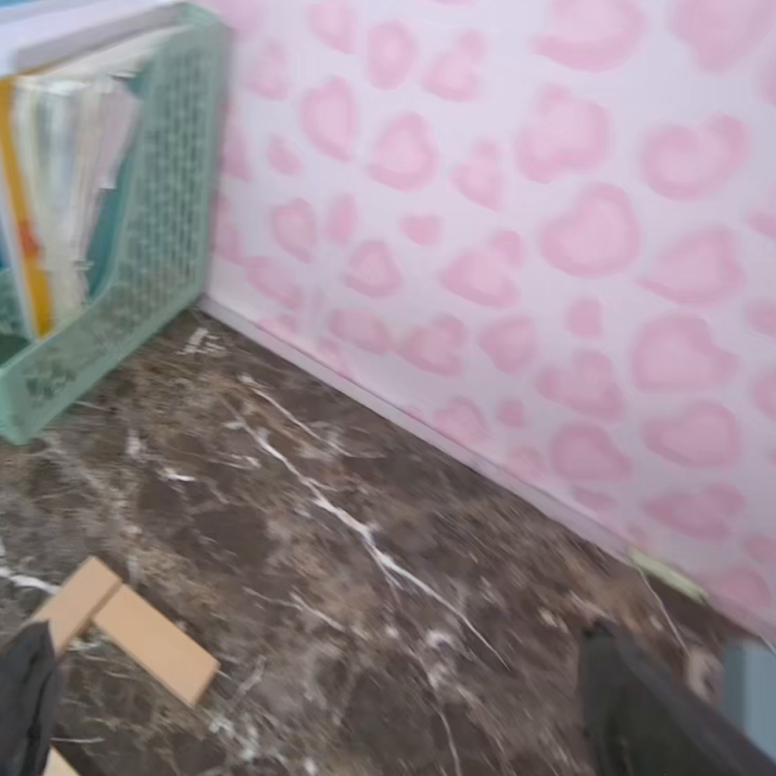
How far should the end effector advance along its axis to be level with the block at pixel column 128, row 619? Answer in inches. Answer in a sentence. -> Looking down the gripper's axis, the fingertips are behind the block at pixel column 128, row 619 by 7.6 inches.
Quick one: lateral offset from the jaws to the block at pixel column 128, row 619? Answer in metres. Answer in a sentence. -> Relative to the jaws, the side-to-side position of the block at pixel column 128, row 619 is 0.134 metres to the left.
